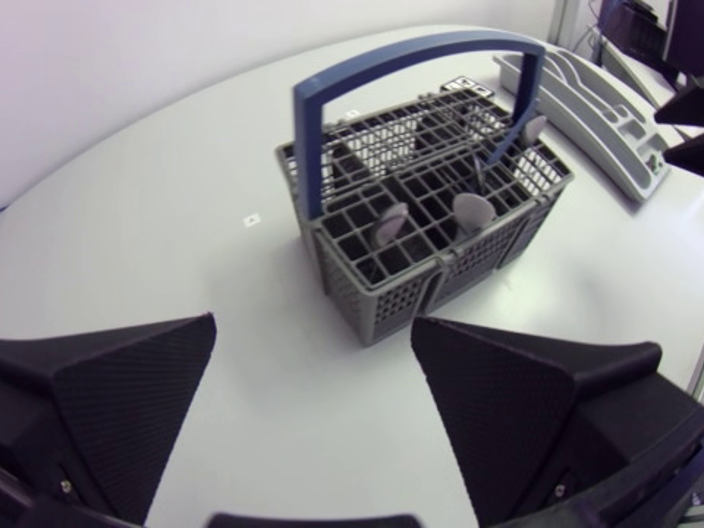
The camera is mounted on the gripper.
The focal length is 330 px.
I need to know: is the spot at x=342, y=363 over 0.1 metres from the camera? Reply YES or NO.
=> YES
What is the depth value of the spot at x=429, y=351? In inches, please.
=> ~4.1 inches
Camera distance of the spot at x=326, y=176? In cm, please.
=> ~23.1 centimetres
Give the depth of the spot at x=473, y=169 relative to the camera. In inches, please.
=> ~9.1 inches
